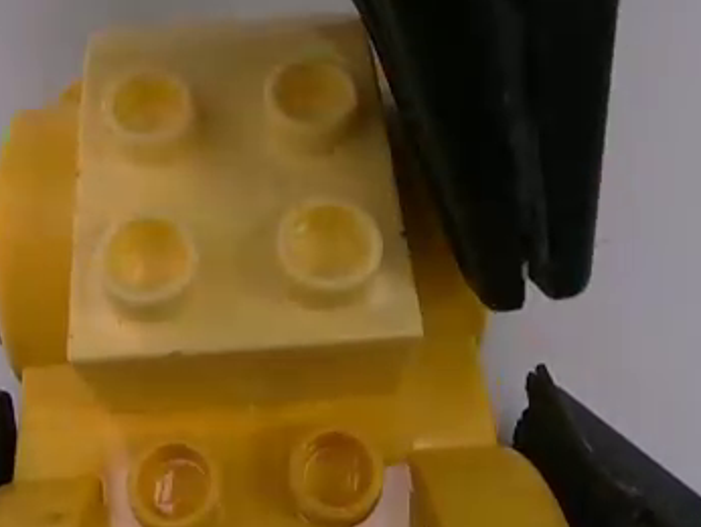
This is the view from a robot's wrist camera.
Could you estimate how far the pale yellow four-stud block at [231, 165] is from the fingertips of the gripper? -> Approximately 1.4 in.
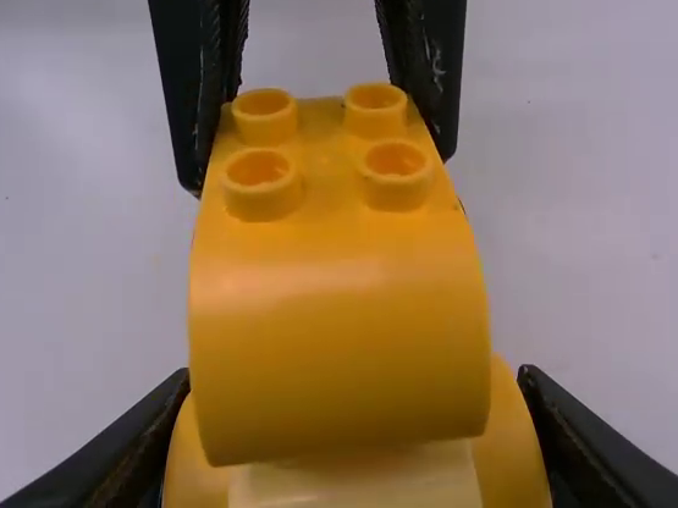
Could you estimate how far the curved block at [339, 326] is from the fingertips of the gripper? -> Approximately 1.9 in.
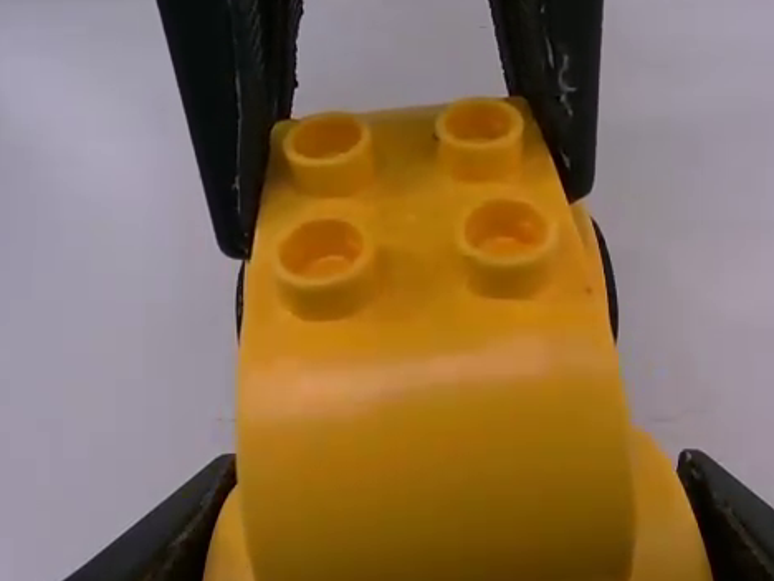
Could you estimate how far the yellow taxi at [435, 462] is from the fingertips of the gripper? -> Approximately 1.7 in.
